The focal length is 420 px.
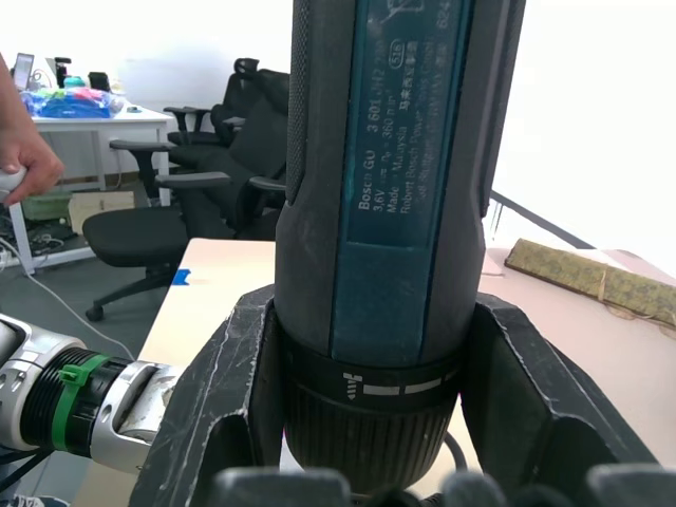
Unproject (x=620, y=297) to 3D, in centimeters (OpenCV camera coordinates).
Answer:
(37.6, 6.4, 56.6)

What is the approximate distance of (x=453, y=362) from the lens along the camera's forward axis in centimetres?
7.5

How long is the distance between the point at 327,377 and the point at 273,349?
11 millimetres

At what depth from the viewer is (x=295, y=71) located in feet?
0.209

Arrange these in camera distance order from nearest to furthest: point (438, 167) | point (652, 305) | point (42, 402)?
point (438, 167) < point (42, 402) < point (652, 305)

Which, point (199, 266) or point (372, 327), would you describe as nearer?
point (372, 327)

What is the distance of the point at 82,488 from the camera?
0.904 ft

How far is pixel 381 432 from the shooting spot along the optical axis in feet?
0.244

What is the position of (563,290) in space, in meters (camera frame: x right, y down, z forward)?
(0.317, 0.058, 0.601)

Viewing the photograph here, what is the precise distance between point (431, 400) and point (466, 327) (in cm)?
1.4

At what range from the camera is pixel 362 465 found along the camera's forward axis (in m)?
0.079

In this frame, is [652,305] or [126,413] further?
[652,305]

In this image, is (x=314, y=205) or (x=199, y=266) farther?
(x=199, y=266)

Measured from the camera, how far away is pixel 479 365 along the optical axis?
0.076m

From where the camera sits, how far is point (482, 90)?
2.37 inches

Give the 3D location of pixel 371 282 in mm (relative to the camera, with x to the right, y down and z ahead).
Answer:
(4, 5, 65)

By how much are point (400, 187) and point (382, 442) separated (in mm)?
46

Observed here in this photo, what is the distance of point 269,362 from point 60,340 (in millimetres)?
247

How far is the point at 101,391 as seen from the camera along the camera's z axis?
0.754 ft

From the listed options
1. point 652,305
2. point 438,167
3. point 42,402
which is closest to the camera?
point 438,167

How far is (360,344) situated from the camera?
68 mm

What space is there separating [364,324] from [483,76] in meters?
0.041
